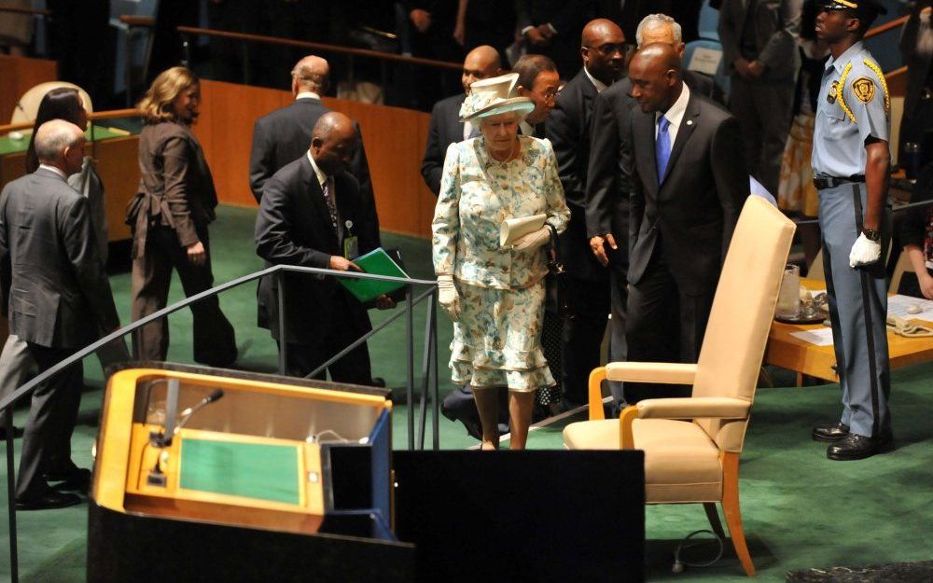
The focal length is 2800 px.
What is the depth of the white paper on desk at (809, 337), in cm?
1052.3
